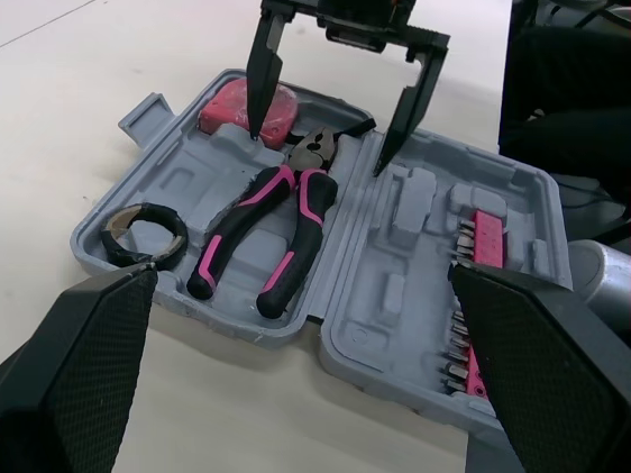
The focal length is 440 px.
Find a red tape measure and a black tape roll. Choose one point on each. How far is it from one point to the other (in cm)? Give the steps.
Red tape measure: at (231, 111), depth ≈ 29.6 cm
Black tape roll: at (177, 240), depth ≈ 22.7 cm
Offset across the image ≈ 8.9 cm
Depth offset = 29.6 - 22.7 = 6.9 cm
Straight-line distance = √(offset across the image² + depth offset²) = √(8.9² + 6.9²) = 11.3 cm
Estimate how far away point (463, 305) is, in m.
0.10
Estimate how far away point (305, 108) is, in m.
0.33
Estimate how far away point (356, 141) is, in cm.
30.2
